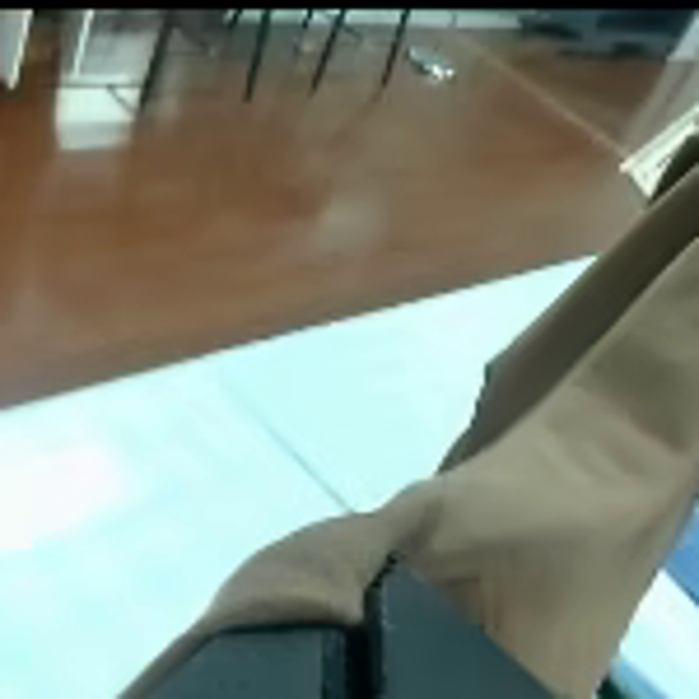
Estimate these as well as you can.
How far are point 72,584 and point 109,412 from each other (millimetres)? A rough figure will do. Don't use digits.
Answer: two hundred forty millimetres
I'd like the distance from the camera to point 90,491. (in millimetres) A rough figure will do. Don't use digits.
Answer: one thousand fifty-two millimetres
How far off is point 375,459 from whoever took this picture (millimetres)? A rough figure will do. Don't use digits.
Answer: one thousand two hundred sixty-seven millimetres
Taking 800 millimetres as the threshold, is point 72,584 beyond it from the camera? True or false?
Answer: true
